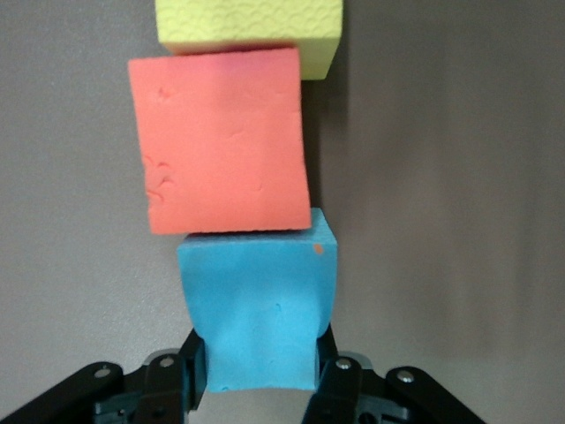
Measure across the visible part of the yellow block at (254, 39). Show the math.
Actual span: about 5.9 cm
Edges: (158, 39), (339, 39)
Span in pixels = 339 - 158 = 181 px
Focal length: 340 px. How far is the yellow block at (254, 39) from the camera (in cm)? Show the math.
Distance = focal length * actual span / span in pixels = 340 * 5.9 / 181 = 11.1 cm
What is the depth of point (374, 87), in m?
0.185
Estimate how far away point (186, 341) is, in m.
0.134
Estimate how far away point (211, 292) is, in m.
0.126
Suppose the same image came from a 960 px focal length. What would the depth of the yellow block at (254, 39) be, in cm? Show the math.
Distance = focal length * actual span / span in pixels = 960 * 5.9 / 181 = 31.3 cm
